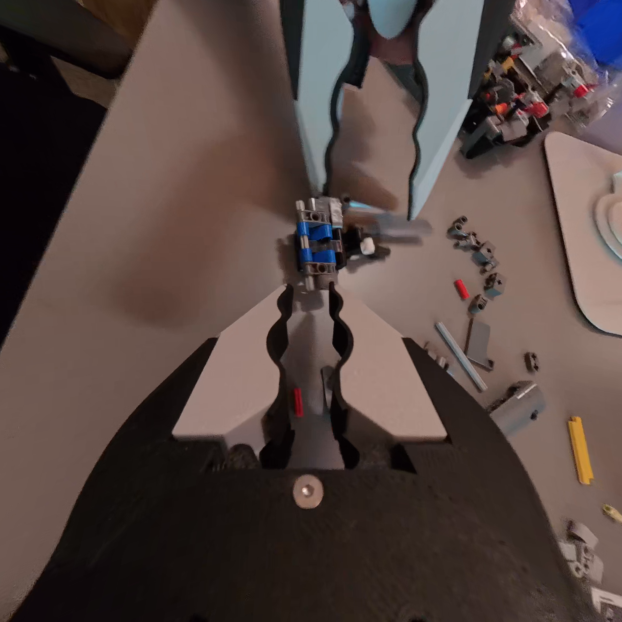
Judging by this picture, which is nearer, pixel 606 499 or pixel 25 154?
pixel 606 499

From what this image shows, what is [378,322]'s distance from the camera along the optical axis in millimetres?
102

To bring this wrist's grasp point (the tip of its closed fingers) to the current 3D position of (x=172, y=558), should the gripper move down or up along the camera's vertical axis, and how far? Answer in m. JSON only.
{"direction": "down", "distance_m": 0.054}

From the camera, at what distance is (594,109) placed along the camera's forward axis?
30.3cm

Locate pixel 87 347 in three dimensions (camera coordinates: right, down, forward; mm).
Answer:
(-116, 19, 136)

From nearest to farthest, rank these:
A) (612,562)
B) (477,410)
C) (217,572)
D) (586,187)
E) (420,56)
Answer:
(217,572), (477,410), (420,56), (612,562), (586,187)

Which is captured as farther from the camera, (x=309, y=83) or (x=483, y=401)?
(x=483, y=401)

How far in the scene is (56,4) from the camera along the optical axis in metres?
0.34

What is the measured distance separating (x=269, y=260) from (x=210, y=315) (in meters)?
0.05

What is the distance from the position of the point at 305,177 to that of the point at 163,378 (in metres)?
0.17

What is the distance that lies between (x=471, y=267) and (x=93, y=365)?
263 millimetres

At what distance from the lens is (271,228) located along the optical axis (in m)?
0.18

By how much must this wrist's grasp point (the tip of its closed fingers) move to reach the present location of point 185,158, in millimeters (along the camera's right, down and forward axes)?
(-86, -89, 25)

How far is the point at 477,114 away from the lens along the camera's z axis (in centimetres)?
24.2

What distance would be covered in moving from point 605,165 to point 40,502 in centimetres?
54.5

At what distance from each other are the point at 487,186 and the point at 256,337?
0.881 ft

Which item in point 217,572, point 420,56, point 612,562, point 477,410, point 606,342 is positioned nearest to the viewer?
point 217,572

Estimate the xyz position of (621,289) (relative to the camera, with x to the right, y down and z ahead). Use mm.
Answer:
(291, -20, 245)

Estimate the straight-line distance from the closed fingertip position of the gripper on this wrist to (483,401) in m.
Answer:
0.15

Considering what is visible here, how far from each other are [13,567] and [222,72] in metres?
0.31

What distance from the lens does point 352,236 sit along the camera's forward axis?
0.17m

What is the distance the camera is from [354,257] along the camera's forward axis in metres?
0.19

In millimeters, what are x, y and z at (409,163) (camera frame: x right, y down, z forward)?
(86, -129, 228)

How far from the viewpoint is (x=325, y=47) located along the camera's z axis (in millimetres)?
131

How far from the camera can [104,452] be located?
5.9cm

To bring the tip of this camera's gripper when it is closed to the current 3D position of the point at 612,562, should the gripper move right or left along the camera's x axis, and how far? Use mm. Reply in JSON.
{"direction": "right", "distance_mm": 198}

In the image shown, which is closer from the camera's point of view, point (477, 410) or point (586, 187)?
point (477, 410)
